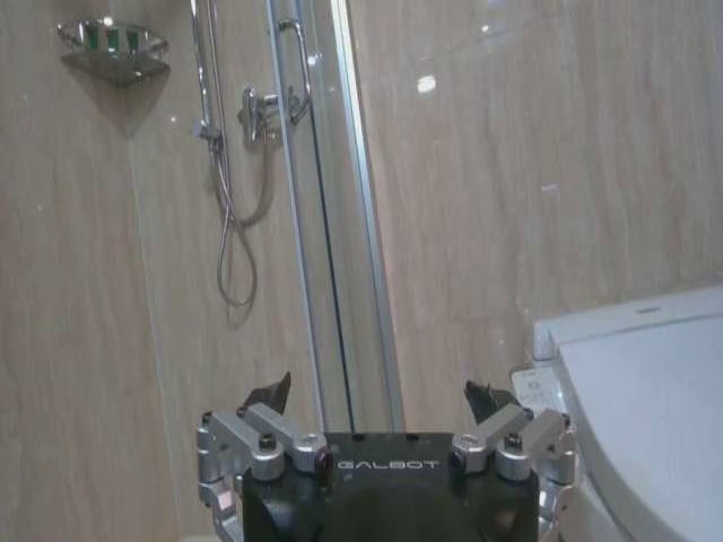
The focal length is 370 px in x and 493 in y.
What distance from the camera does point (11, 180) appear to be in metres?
0.97

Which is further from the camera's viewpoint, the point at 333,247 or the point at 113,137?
the point at 113,137

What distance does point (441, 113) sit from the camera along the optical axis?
1.09 m

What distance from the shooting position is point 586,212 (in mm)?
989

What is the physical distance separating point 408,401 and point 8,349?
1.05 meters

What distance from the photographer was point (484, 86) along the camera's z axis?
1.06 m

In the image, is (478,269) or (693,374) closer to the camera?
(693,374)

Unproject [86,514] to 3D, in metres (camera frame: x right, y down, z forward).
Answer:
(-0.799, 0.514, 1.043)

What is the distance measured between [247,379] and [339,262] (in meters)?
0.60

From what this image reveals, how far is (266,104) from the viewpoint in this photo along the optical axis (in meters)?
1.14

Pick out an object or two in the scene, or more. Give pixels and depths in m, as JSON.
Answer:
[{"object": "lid", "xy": [655, 417], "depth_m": 0.547}]

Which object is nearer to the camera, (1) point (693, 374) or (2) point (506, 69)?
(1) point (693, 374)

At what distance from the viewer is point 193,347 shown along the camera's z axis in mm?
1256

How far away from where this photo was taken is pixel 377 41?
1156mm

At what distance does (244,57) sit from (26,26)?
1.941 ft

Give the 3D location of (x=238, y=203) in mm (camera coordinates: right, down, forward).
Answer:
(-415, -172, 1198)

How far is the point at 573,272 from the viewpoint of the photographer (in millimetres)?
999

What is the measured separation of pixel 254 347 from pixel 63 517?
0.59 meters
